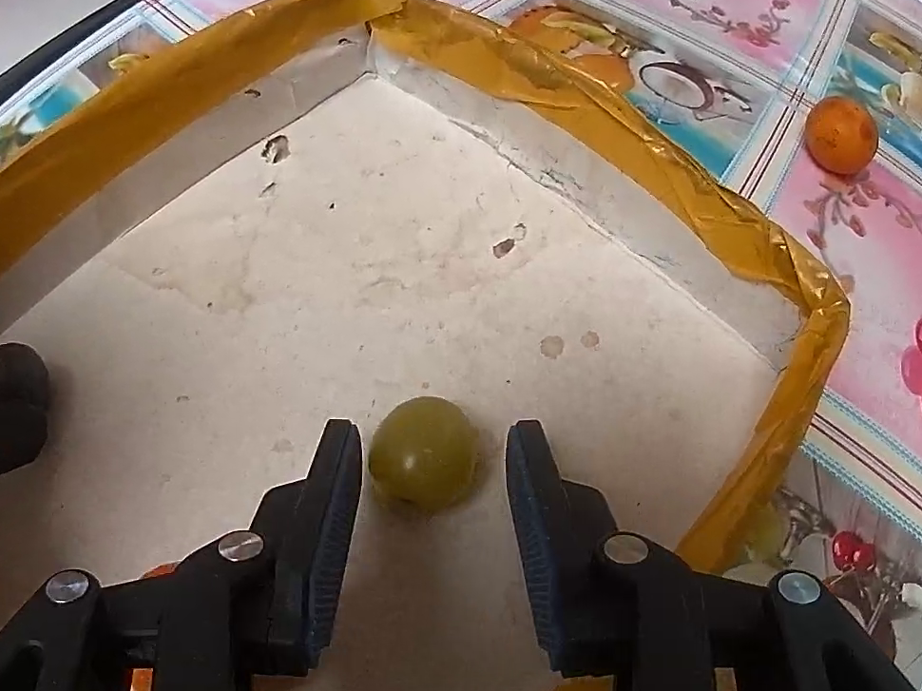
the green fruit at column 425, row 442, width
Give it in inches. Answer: about 0.9 inches
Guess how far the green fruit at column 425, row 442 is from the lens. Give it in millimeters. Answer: about 116 millimeters
